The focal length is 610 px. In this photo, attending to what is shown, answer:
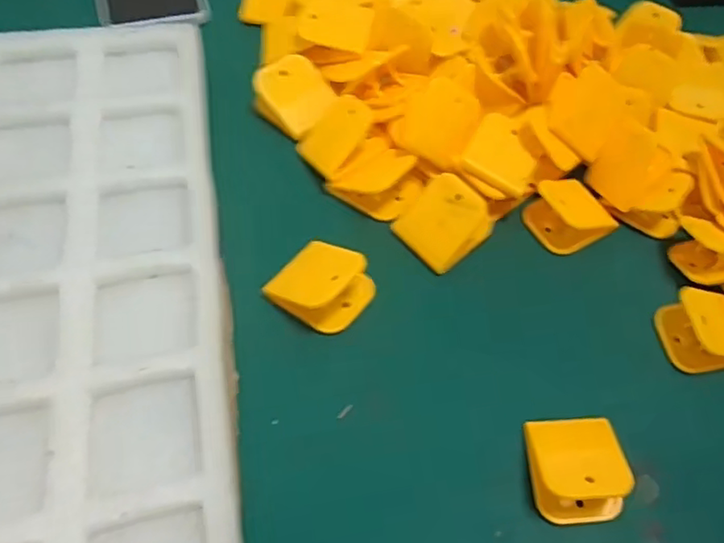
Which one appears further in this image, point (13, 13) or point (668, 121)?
point (13, 13)

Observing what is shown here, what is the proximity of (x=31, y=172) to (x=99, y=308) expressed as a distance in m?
0.12

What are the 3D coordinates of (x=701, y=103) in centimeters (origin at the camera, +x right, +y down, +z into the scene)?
(25.6, -12.7, 42.3)

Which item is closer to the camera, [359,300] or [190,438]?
[190,438]

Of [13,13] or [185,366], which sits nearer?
[185,366]

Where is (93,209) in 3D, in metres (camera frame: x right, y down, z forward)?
(-0.158, -0.038, 0.405)

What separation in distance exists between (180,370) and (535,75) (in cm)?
30.0

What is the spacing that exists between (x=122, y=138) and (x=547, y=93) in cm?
29.3

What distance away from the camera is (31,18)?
70.6 cm

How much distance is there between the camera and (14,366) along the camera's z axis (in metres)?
0.35

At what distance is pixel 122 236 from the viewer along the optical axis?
15.52 inches

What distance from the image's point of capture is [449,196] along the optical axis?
396 millimetres

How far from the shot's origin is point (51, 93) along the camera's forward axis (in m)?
0.46

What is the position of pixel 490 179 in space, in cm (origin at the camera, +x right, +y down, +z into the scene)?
(8.9, -6.2, 40.0)

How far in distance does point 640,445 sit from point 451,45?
1.063ft

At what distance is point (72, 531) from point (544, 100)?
38.1cm

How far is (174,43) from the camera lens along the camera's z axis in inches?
19.33

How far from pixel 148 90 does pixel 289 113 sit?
9.7cm

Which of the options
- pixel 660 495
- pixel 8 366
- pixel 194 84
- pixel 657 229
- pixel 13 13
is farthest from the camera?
pixel 13 13

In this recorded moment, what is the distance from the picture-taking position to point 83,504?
0.31 metres

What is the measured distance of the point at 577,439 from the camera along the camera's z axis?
0.32 m

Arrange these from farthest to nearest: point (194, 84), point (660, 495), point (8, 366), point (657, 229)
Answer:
point (194, 84) > point (657, 229) > point (8, 366) > point (660, 495)

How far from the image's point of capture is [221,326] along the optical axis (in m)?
0.36
